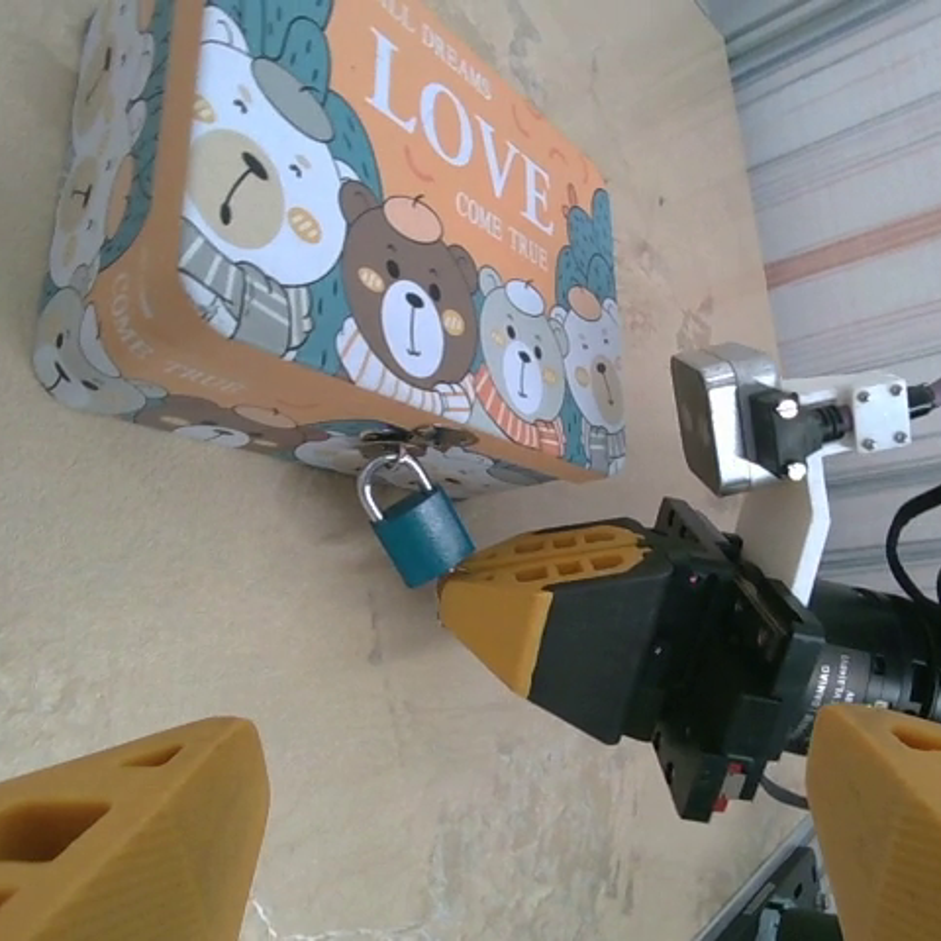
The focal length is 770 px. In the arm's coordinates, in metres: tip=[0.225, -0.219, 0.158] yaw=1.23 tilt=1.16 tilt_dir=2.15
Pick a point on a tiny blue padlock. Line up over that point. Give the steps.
Tiny blue padlock: at (424, 538)
Spot straight below the gripper: (16, 745)
Offset right in the picture ~ 0.081 m
Offset up in the picture ~ 0.061 m
Picture right, in the arm's axes = (cos(yaw), sin(yaw)) = (cos(1.23), sin(1.23)) = (0.334, 0.942)
Picture up, in the arm's axes = (-sin(yaw), cos(yaw)) = (-0.942, 0.334)
Move = offset right * picture right + offset up * picture up = 0.081 * (0.334, 0.942) + 0.061 * (-0.942, 0.334) = (-0.030, 0.097) m
Goal = tip + move = (0.225, -0.219) + (-0.030, 0.097) = (0.195, -0.122) m
Length of the move = sqrt((-0.030)**2 + 0.097**2) = 0.102 m
Lined up already (within 0.02 m)? 0.102 >= 0.02, so no
